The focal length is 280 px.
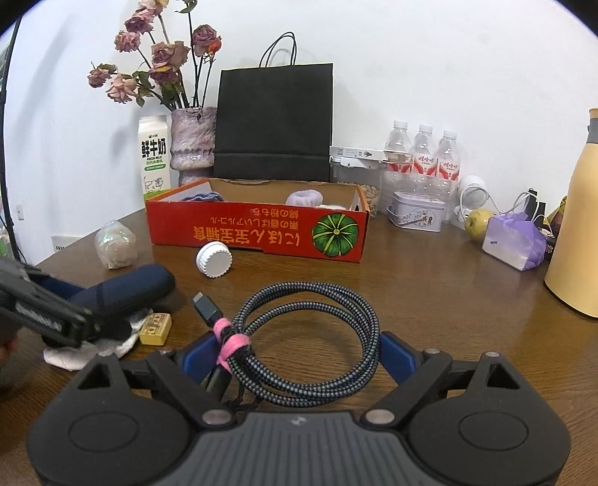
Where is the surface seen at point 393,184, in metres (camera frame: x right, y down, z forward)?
(0.210, -0.191, 0.576)

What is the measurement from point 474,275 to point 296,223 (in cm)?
26.7

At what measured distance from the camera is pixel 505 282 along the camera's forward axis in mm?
331

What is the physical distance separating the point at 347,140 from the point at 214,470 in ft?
2.220

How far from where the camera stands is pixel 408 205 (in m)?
0.510

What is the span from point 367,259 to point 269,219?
144 mm

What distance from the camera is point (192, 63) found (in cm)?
52.3

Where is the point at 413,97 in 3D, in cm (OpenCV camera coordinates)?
(27.1, -40.8, 52.8)

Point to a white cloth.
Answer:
(90, 353)

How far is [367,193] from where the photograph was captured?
0.549m

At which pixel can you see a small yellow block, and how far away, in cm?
[155,329], 20.4 cm

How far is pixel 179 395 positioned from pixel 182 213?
0.351 metres

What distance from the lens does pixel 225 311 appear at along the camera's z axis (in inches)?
10.04

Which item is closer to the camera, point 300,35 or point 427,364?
point 427,364

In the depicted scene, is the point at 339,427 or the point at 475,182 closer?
the point at 339,427

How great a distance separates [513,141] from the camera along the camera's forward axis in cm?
50.6

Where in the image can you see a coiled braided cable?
[307,333]

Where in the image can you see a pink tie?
[230, 346]

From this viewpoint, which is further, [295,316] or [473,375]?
[295,316]

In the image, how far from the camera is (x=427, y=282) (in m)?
0.325

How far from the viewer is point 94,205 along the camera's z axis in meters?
0.800
